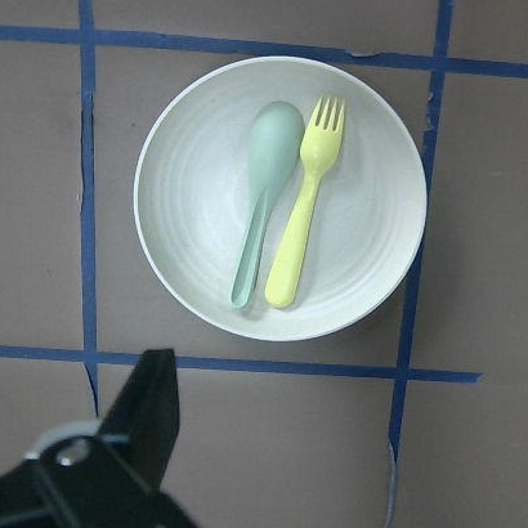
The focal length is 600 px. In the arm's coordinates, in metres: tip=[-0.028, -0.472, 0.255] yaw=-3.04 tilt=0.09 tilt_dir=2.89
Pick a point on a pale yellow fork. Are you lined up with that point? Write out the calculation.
Pale yellow fork: at (304, 222)
Spot straight below the gripper: (305, 183)
Error right in the picture: about -0.001 m
Error up in the picture: about -0.027 m
Picture right, in the arm's axes = (cos(yaw), sin(yaw)) = (cos(-3.04), sin(-3.04)) = (-0.995, -0.101)
Picture up, in the arm's axes = (-sin(yaw), cos(yaw)) = (0.101, -0.995)
Move = error right * picture right + error up * picture up = -0.001 * (-0.995, -0.101) + (-0.027) * (0.101, -0.995) = (-0.002, 0.027) m
Target = tip + move = (-0.028, -0.472) + (-0.002, 0.027) = (-0.030, -0.445) m
Distance to move = sqrt((-0.002)^2 + 0.027^2) = 0.027 m
Lined up (within 0.02 m)? 0.027 >= 0.02, so no
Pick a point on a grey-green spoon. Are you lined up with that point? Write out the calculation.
Grey-green spoon: at (259, 187)
Spot straight below the gripper: (305, 183)
Error right in the picture: about -0.031 m
Error up in the picture: about -0.001 m
Picture right, in the arm's axes = (cos(yaw), sin(yaw)) = (cos(-3.04), sin(-3.04)) = (-0.995, -0.101)
Picture up, in the arm's axes = (-sin(yaw), cos(yaw)) = (0.101, -0.995)
Move = error right * picture right + error up * picture up = -0.031 * (-0.995, -0.101) + (-0.001) * (0.101, -0.995) = (0.031, 0.004) m
Target = tip + move = (-0.028, -0.472) + (0.031, 0.004) = (0.003, -0.468) m
Distance to move = sqrt(0.031^2 + 0.004^2) = 0.031 m
Lined up (within 0.02 m)? 0.031 >= 0.02, so no
